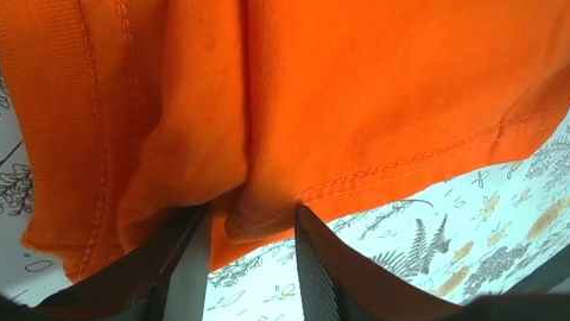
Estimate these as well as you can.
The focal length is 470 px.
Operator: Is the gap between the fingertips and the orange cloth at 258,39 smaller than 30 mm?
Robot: No
